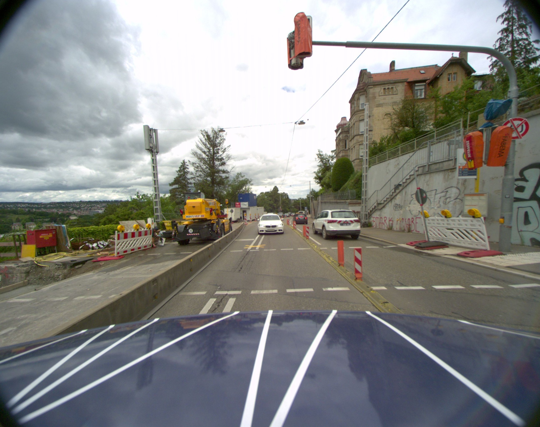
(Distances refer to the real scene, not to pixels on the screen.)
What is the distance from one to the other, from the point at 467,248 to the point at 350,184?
49.3 feet

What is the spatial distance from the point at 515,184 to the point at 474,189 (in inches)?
47.4

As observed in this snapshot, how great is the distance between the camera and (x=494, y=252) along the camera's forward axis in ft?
19.9

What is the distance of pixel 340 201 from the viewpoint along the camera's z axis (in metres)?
20.6

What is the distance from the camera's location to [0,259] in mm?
7660

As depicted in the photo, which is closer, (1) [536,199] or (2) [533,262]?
(2) [533,262]

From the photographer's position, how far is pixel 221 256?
7.62m

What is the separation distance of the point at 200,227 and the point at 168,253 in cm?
190

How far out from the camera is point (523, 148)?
20.0 ft

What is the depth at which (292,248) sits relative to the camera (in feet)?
28.8

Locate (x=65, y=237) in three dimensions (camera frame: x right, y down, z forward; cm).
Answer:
(-870, 95, 800)

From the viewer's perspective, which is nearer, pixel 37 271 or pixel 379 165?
pixel 37 271

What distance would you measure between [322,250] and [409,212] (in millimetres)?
6441

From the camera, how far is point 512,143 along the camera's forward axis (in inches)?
204

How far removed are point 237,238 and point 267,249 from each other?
14.4ft

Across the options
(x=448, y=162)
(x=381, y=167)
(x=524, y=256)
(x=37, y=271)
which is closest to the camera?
(x=524, y=256)

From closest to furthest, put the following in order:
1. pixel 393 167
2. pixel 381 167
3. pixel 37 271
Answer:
1. pixel 37 271
2. pixel 393 167
3. pixel 381 167

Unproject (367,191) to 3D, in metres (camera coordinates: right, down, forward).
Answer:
(7.54, -1.85, 14.85)

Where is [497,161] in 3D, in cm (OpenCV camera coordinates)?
(588, -139, 493)

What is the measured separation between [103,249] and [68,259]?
1455mm

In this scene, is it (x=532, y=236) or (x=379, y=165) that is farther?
(x=379, y=165)

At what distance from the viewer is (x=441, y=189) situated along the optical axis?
349 inches

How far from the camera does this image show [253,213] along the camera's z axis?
40.9 meters
